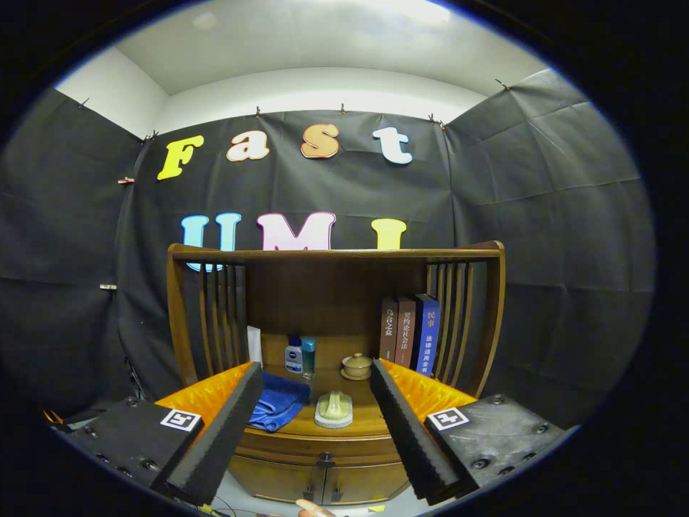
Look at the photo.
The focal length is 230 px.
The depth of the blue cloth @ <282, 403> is 0.363 metres.
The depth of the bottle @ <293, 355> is 0.598 metres.
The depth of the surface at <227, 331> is 0.504 metres.
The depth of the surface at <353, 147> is 1.214 metres.
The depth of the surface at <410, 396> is 0.092 metres.
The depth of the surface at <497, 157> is 0.925 metres.
